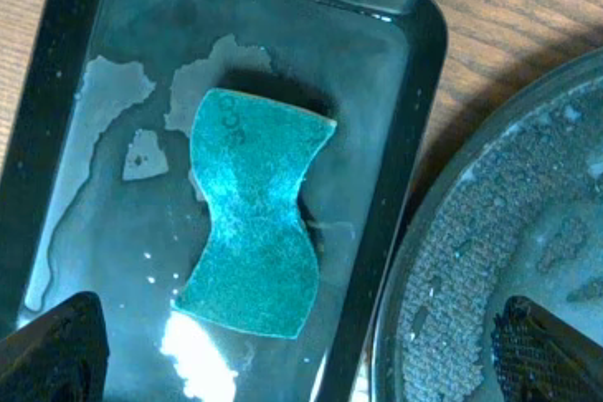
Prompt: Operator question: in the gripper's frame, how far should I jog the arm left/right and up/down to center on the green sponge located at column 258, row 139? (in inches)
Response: Move the gripper 0.8 in to the left and 1.8 in down.

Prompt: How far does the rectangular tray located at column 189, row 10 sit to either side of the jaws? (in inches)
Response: From here, 2.4 in to the left.

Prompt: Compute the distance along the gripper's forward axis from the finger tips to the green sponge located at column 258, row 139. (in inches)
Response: It's 6.4 in.

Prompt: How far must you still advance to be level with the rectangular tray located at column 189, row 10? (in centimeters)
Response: 21.8 cm in the pointing direction.

